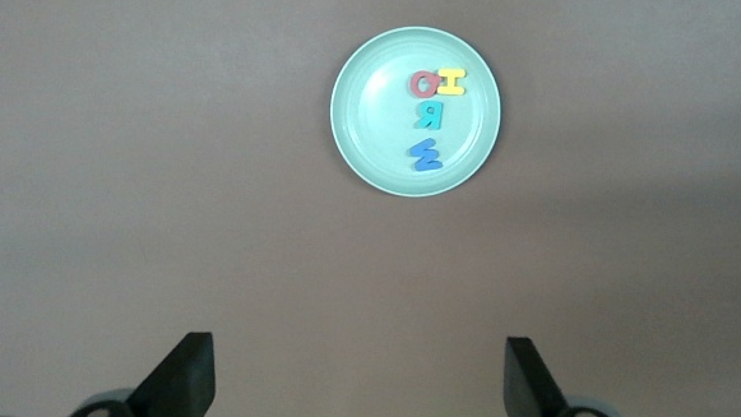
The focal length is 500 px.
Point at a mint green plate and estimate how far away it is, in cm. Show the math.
Position in the image: (380, 119)
Opposite edges: (330, 111), (499, 111)
Size in the image = 499 - 330 = 169 px
Physical size: about 19.8 cm
Depth = focal length * physical size / size in the image = 500 * 19.8 / 169 = 58.6 cm
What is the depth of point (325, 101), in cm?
60.7
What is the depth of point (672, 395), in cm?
66.3
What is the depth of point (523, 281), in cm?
64.1
